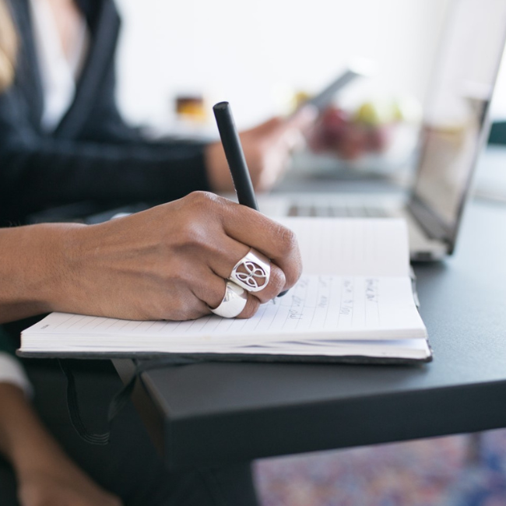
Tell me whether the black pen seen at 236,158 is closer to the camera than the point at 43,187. Yes
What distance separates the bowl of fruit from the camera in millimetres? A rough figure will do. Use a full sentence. From the viewpoint of this photo, the bowl of fruit is 985 millimeters away.
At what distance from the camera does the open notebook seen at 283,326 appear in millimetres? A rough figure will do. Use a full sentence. The distance between the camera and the open notebook seen at 283,326 comes out to 376 millimeters.
